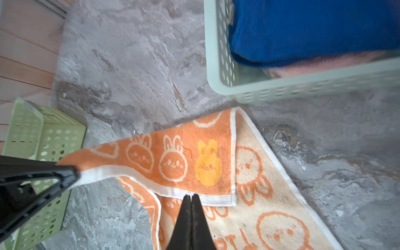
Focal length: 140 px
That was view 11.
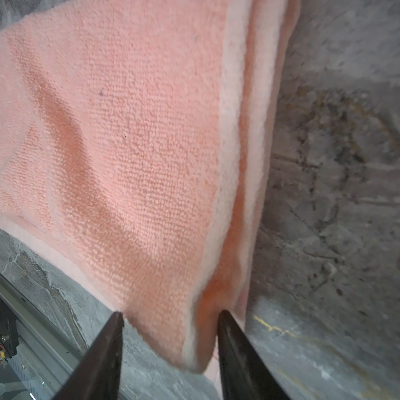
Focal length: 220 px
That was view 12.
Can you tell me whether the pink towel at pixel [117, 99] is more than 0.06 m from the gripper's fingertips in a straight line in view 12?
yes
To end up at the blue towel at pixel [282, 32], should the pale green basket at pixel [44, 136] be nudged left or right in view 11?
right
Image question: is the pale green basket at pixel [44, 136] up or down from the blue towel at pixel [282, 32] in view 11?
down
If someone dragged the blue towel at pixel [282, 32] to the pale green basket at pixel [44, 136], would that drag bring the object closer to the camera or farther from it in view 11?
farther
